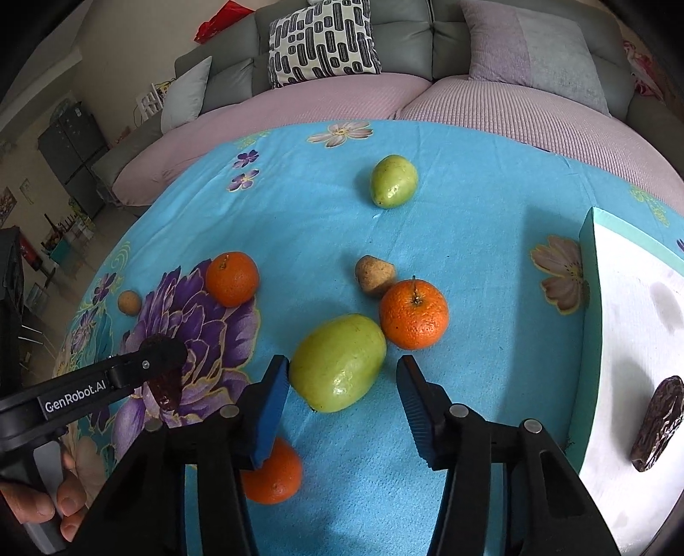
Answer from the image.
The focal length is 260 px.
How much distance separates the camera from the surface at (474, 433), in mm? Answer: approx. 62 mm
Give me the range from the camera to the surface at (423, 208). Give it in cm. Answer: approx. 18.5 cm
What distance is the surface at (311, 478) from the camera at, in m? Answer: approx. 0.102 m
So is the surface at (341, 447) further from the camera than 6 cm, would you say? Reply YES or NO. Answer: YES
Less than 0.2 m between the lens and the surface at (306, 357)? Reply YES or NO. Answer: YES
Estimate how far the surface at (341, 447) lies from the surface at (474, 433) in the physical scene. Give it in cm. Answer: approx. 6.7 cm
